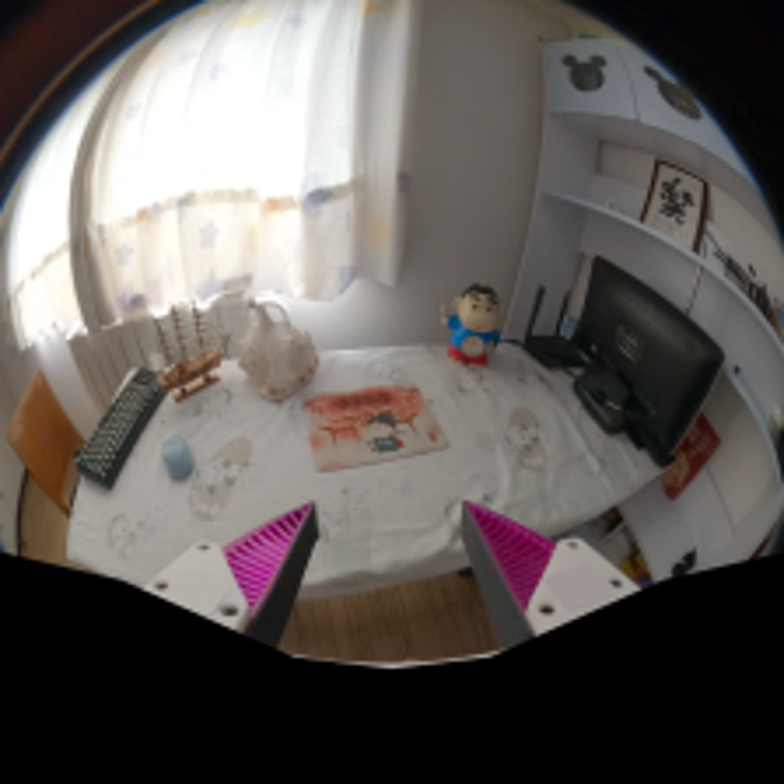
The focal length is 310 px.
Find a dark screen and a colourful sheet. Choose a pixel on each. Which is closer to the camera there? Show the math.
Dark screen: at (649, 344), depth ≈ 52.9 cm
Colourful sheet: at (372, 425), depth ≈ 61.7 cm
Comparison: 52.9 < 61.7
Answer: dark screen
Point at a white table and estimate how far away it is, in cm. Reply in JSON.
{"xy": [386, 502], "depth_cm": 48.6}
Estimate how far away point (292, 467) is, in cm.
51.4
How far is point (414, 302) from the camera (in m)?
1.011
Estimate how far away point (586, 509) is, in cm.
49.2
